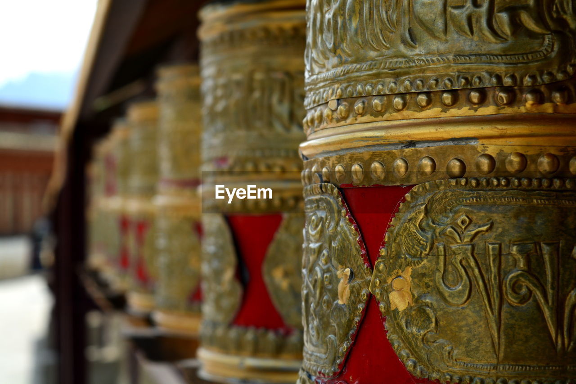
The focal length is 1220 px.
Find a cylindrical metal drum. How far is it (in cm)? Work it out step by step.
Position in the image: (179, 201)
Edges: (179, 65), (188, 353)
Size in the image = sqrt((188 - 179)^2 + (353 - 65)^2) = 288 px
Actual size: about 62.0 cm
Distance = focal length * actual size / size in the image = 1220 * 62.0 / 288 = 262.6 cm
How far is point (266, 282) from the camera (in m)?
1.983
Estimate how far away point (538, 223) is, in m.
1.283
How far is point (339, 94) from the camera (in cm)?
137.1
